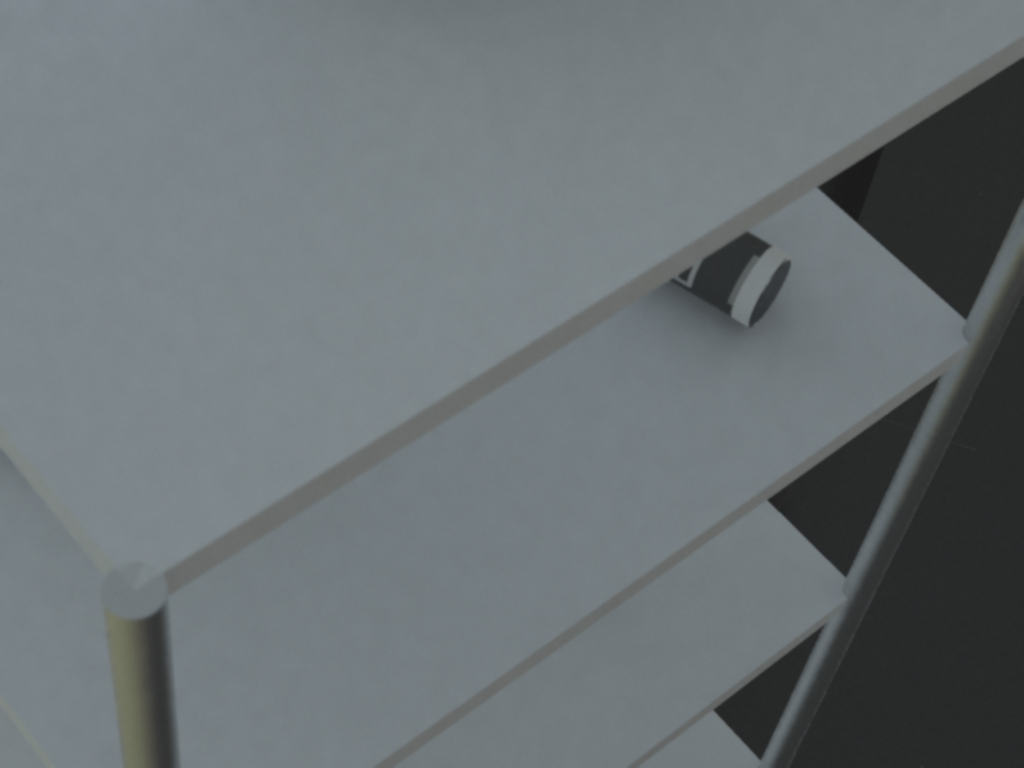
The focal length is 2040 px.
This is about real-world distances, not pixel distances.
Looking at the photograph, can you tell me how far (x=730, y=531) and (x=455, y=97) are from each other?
0.37 meters

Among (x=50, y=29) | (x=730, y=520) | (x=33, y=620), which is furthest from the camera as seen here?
(x=730, y=520)

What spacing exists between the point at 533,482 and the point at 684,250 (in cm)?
17.3

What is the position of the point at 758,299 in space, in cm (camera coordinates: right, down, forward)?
(7.7, -2.6, 63.3)

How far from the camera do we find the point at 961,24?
499 mm

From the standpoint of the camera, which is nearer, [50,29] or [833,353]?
[50,29]

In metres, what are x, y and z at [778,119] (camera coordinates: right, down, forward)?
(0.062, -0.062, 0.475)

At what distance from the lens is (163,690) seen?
411mm

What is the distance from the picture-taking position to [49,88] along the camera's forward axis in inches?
18.01

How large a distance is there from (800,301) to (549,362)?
0.09m

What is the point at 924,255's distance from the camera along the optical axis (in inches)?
53.46

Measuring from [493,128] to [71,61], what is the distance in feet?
0.32

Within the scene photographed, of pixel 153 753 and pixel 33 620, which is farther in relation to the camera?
pixel 33 620

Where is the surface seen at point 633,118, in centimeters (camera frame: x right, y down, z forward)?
(2.8, -6.1, 47.0)

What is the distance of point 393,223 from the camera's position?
1.460 feet

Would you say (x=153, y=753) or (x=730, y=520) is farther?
(x=730, y=520)

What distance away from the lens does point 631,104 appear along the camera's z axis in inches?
18.61

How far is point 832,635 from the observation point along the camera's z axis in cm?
81.6

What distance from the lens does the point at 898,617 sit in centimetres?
119.4

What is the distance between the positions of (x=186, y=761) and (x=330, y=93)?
192mm

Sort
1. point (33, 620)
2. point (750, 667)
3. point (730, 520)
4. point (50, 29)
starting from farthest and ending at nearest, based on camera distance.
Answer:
point (750, 667) > point (730, 520) > point (33, 620) > point (50, 29)

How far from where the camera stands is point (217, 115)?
1.502 feet

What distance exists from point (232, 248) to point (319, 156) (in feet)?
0.11
